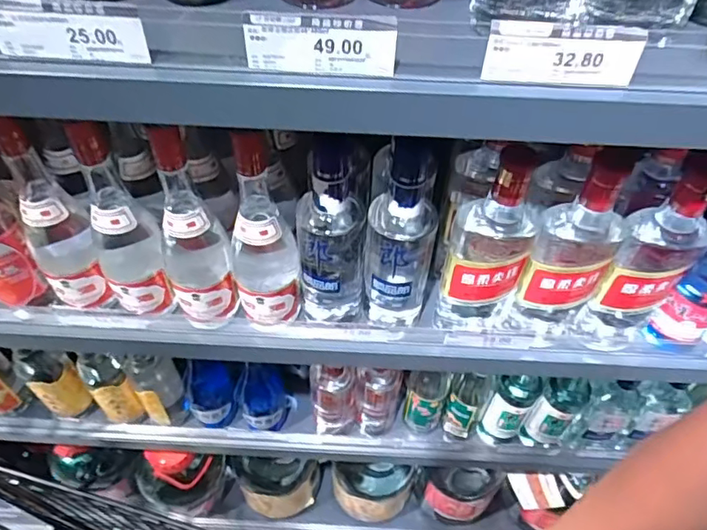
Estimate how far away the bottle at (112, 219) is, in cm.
54.6
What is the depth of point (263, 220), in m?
0.52
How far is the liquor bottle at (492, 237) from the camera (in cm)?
54.8
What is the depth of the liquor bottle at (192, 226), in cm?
55.1
